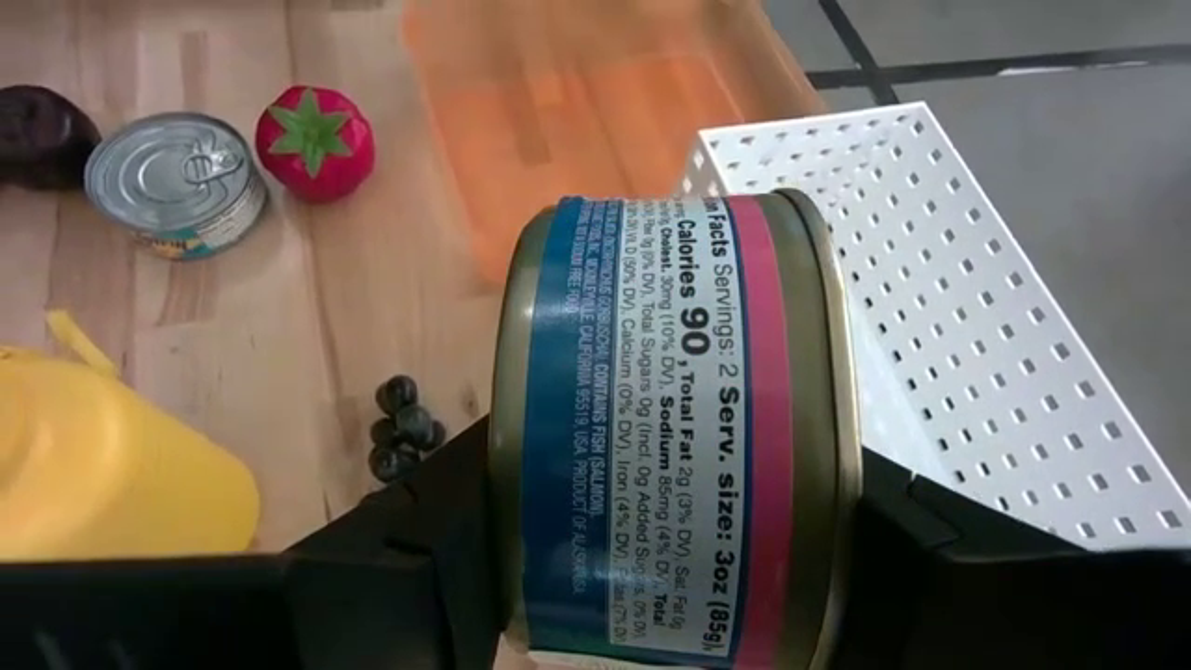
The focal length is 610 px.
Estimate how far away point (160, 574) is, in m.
0.034
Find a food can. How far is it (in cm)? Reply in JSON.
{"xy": [676, 436], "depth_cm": 7.2}
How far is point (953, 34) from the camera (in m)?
2.019
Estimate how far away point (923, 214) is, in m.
0.345
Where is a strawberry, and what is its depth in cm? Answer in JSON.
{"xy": [317, 149], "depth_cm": 34.3}
